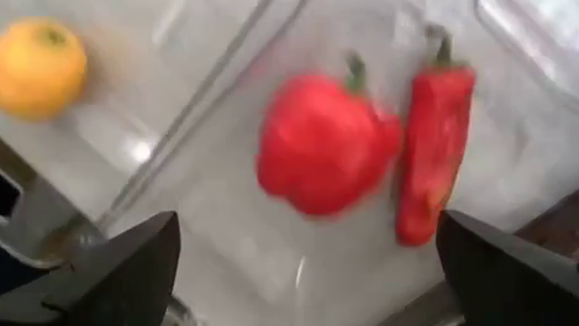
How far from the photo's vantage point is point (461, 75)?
0.719 ft

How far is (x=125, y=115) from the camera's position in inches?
11.90

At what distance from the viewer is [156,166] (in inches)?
12.22

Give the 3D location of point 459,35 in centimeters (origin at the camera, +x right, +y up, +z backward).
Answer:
(10.0, 7.5, -24.0)

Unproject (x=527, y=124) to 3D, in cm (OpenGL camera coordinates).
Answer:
(14.3, 2.3, -24.8)

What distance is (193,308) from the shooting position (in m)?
0.346

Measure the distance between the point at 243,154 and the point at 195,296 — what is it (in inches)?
5.50

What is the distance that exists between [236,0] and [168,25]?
0.052m

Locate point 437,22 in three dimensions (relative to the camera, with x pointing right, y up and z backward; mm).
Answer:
(87, 83, -240)

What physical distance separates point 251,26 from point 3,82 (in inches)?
6.31

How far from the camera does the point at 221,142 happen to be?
0.962 feet

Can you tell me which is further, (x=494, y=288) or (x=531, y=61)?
(x=531, y=61)

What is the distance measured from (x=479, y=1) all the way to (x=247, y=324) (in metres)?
0.291

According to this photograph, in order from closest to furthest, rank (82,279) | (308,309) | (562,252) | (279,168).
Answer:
(82,279) → (279,168) → (562,252) → (308,309)

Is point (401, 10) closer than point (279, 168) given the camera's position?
No

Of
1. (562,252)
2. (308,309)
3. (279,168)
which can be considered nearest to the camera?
(279,168)

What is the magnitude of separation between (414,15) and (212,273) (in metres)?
0.243

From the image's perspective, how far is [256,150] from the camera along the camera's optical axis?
28.9 cm

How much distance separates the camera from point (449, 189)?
243 mm

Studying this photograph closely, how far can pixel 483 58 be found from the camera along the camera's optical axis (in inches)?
9.51

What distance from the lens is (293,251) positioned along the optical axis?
0.308 meters

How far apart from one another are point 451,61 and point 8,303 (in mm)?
245

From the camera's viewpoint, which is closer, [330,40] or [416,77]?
[416,77]
